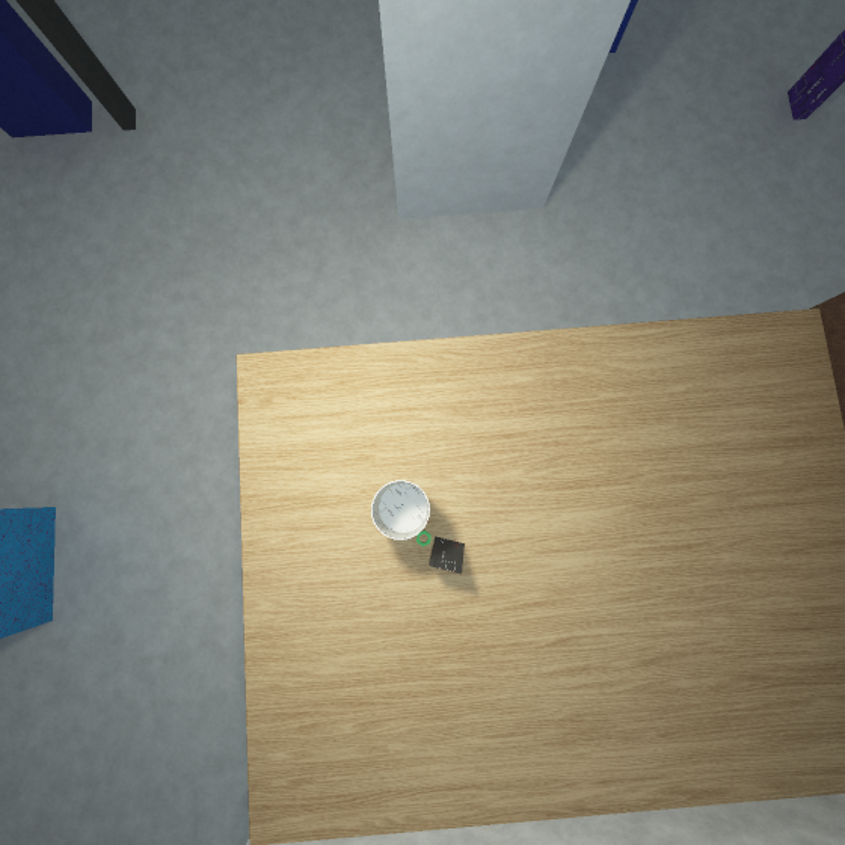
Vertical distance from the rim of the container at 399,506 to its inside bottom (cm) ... 13.8cm
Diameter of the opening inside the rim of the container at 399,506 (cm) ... 11.8cm
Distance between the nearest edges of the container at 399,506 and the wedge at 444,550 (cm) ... 4.1cm
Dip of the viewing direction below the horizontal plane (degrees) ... 82°
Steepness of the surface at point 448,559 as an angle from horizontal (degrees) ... 55°
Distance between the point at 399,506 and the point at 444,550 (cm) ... 14.6cm
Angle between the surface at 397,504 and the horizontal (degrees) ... 0°
